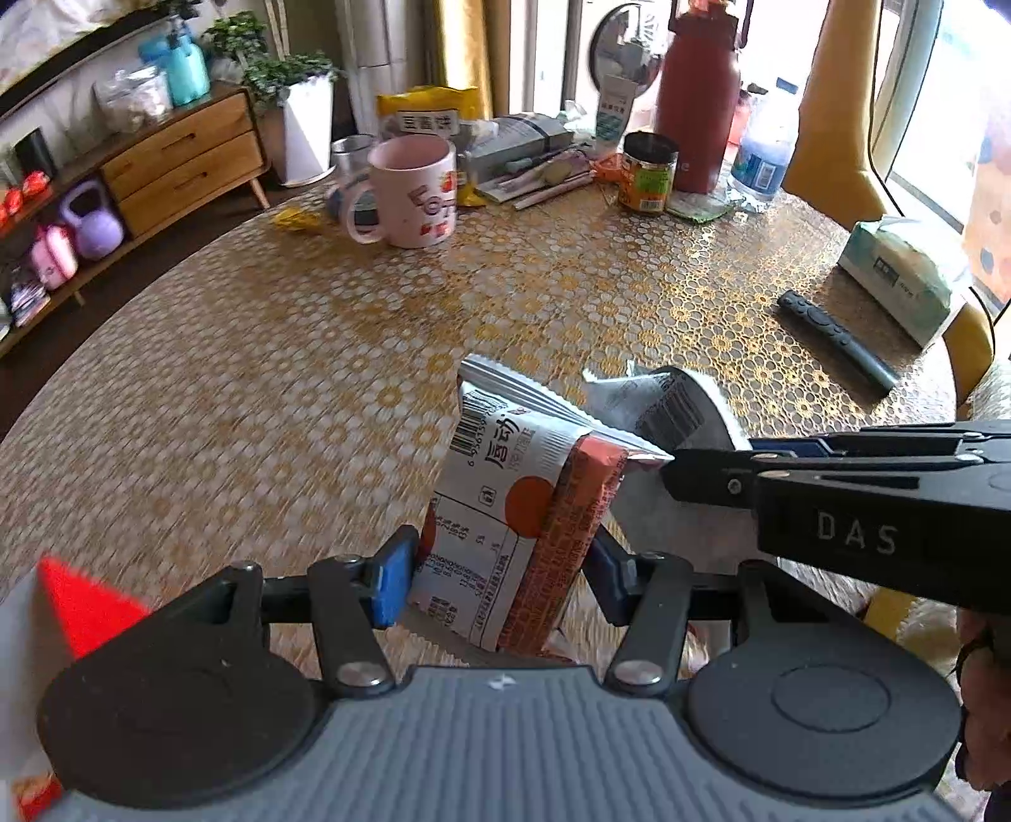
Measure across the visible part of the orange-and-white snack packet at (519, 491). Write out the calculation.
Physical size ≈ 8.0 cm
Opposite edges: (447, 627), (567, 402)
Apparent size = √((567 − 447)² + (627 − 402)²) = 255 px
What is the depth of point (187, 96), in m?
0.992
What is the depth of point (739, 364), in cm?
37.3
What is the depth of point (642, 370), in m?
0.366
